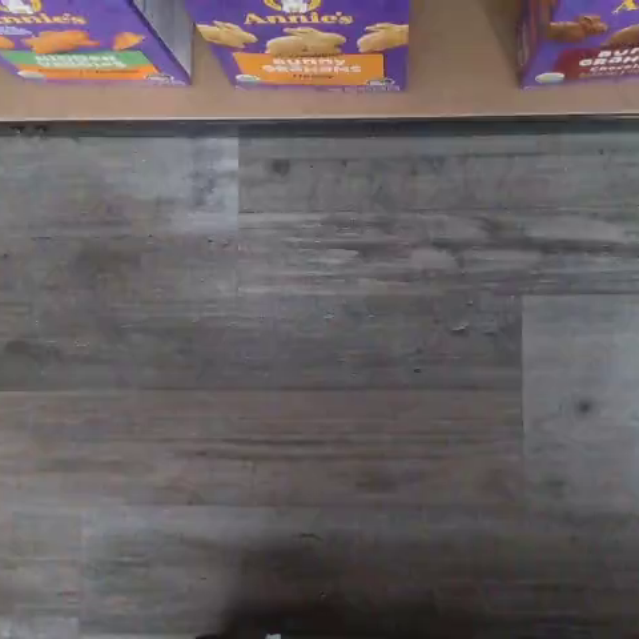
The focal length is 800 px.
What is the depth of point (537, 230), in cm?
69.2
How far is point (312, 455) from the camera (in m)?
0.70
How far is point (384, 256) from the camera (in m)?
0.70
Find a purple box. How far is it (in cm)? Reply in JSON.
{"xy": [337, 45], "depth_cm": 53.7}
